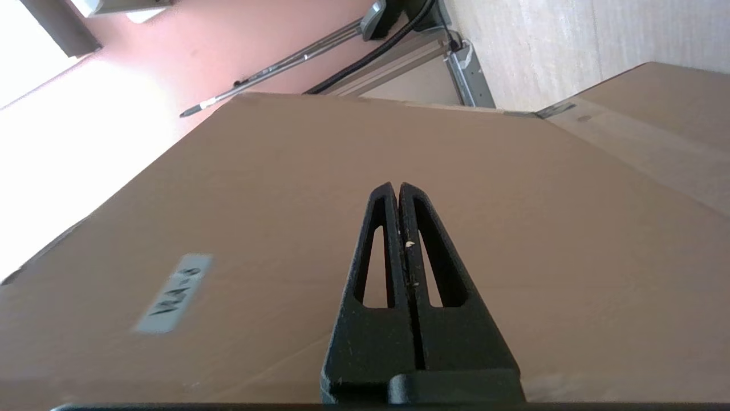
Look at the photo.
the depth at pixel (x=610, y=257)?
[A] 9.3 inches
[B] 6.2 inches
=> B
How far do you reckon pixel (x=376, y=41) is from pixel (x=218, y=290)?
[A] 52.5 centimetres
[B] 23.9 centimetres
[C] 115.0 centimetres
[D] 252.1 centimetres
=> C
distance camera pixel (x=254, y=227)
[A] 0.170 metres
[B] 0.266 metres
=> A
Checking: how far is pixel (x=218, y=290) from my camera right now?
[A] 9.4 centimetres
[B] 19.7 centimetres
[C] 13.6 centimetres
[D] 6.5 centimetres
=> C
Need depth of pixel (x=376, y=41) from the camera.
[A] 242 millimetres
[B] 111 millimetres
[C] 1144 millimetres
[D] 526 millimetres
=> C
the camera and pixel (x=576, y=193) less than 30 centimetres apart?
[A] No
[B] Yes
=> B
